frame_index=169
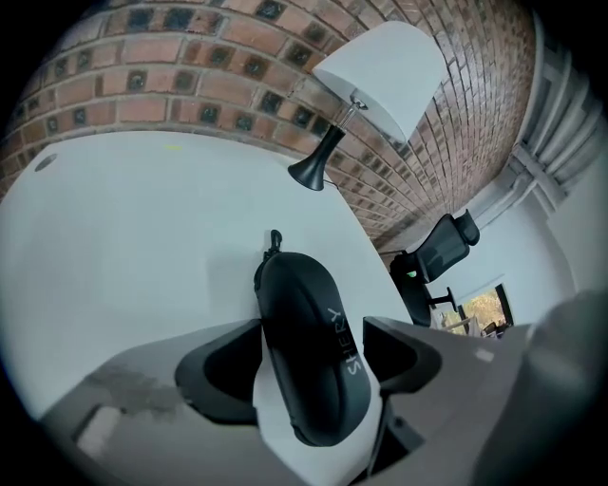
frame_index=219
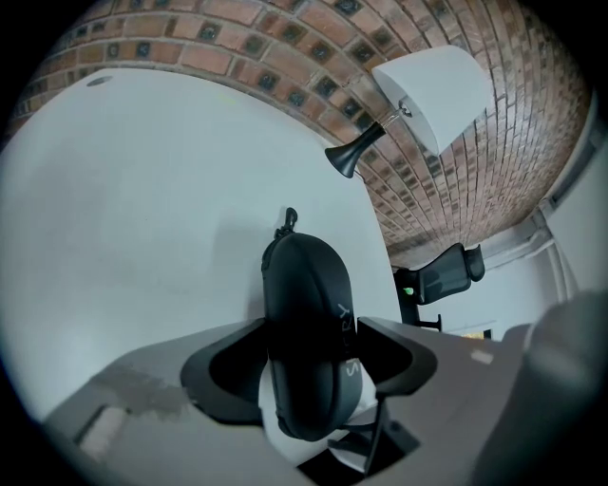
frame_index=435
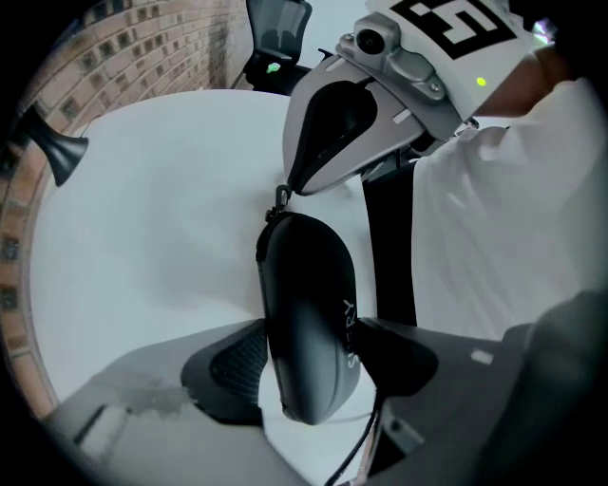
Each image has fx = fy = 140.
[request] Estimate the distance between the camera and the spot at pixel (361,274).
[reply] Its depth is about 169 mm.
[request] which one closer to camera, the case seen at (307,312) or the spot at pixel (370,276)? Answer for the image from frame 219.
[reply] The case seen at (307,312) is nearer the lens.
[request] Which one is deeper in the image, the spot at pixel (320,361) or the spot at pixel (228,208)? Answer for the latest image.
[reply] That's the spot at pixel (228,208).
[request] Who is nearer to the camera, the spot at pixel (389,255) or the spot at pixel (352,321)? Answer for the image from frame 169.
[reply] I'd say the spot at pixel (352,321).
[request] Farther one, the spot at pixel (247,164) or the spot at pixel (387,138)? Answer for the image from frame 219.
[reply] I'd go with the spot at pixel (387,138).
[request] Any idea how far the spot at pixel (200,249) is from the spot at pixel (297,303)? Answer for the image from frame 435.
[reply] They're about 106 mm apart.
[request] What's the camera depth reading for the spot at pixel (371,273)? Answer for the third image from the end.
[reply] I'd estimate 255 mm.
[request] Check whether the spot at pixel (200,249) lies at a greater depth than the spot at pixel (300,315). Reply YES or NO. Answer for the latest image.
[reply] YES.
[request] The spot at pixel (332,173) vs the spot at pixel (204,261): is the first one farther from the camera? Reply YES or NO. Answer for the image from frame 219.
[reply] YES.
